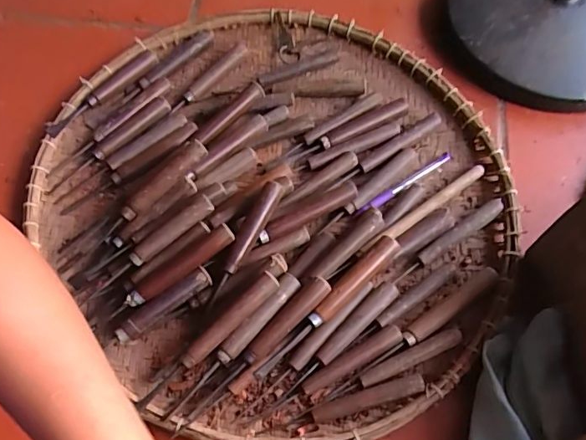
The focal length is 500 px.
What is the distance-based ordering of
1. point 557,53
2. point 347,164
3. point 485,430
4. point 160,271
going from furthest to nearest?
point 557,53 > point 347,164 > point 160,271 > point 485,430

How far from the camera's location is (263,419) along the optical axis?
1.495ft

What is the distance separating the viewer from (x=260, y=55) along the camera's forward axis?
679 millimetres

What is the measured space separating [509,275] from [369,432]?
0.710ft

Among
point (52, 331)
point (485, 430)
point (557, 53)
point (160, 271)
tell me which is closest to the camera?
point (52, 331)

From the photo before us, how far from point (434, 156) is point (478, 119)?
6.5 cm

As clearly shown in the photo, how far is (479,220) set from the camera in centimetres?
55.8

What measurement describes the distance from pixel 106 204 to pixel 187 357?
0.22 m

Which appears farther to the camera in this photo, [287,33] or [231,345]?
[287,33]

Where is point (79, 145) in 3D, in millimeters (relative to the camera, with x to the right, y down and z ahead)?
(-257, -87, 597)

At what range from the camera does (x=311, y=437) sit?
0.44 metres

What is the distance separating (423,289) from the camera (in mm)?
513

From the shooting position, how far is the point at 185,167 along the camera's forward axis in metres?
0.53

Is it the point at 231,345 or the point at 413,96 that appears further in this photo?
the point at 413,96

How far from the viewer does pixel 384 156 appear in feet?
1.95

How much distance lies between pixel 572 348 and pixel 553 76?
335 millimetres

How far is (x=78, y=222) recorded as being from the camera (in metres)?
0.55

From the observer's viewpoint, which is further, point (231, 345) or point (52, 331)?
point (231, 345)

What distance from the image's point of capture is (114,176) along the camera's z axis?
56.4 cm

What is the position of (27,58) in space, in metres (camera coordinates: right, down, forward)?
(-0.361, -0.215, 0.682)

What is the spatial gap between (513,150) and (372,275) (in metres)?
0.26

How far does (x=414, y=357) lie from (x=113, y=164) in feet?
1.28

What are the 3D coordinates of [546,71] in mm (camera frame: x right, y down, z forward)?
(295, -169, 630)
